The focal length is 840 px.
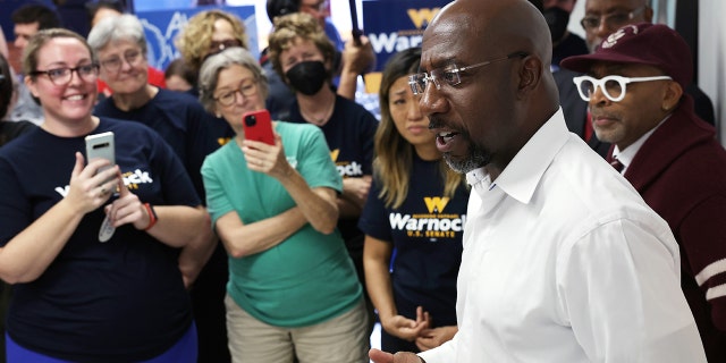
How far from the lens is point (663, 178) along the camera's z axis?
2047mm

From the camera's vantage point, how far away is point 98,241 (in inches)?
107

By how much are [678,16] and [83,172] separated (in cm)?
242

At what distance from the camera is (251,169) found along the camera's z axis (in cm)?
296

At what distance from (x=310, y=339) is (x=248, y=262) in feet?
1.19

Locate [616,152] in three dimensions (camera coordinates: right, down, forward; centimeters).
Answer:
(70, -8, 231)

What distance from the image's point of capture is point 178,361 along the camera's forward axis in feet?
9.47

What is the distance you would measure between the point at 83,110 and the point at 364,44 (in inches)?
58.3

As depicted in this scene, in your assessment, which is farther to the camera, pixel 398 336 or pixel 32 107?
pixel 32 107

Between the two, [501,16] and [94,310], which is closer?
[501,16]

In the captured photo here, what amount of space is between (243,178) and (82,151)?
1.92ft

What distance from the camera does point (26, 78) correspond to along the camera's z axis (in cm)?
280

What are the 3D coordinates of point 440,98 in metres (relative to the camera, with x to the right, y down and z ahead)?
(0.13, -0.14, 1.41)

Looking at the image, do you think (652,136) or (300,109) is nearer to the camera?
(652,136)

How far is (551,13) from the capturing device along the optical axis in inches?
144

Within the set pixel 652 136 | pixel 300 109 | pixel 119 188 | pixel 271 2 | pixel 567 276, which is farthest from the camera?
pixel 271 2

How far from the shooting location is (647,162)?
6.94ft

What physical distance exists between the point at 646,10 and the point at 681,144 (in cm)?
130

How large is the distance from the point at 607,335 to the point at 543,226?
197mm

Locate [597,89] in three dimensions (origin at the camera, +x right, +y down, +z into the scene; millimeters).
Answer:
(637, -251, 2275)

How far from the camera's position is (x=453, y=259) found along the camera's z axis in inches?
108

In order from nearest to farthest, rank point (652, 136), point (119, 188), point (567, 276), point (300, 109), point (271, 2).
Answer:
point (567, 276), point (652, 136), point (119, 188), point (300, 109), point (271, 2)

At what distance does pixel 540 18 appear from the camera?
144 cm
